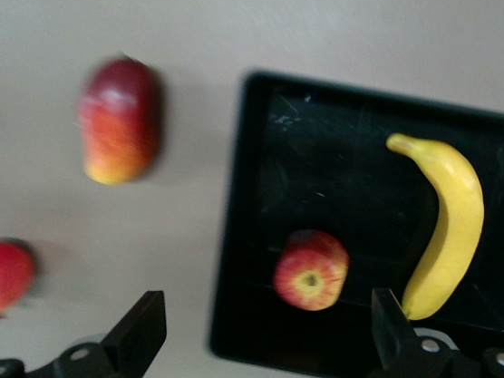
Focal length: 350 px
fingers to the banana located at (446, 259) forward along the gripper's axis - 6.6 inches
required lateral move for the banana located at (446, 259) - right
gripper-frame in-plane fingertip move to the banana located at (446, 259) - right by 6.2 inches, down by 1.7 inches
